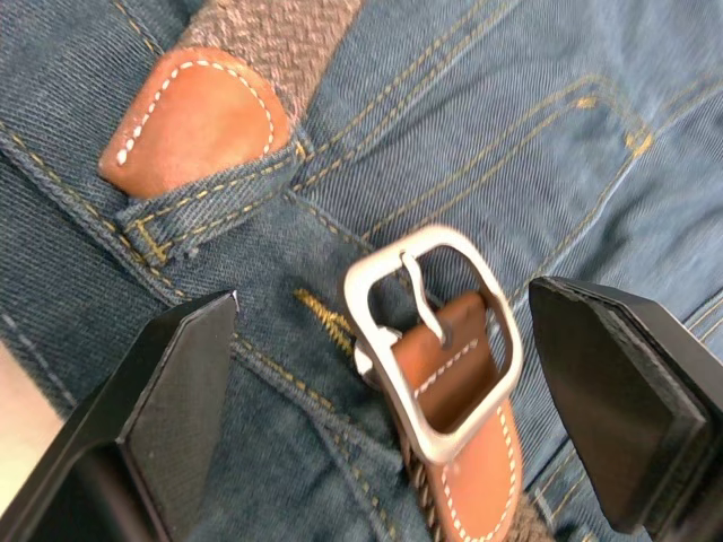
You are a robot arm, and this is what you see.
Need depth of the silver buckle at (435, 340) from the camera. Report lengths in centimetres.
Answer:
roughly 11.2cm
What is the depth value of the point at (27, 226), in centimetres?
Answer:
roughly 9.1cm
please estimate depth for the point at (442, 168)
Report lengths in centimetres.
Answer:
roughly 13.4cm
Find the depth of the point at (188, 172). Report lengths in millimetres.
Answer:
roughly 99mm
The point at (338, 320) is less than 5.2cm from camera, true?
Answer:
no
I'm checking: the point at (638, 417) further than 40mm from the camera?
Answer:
yes
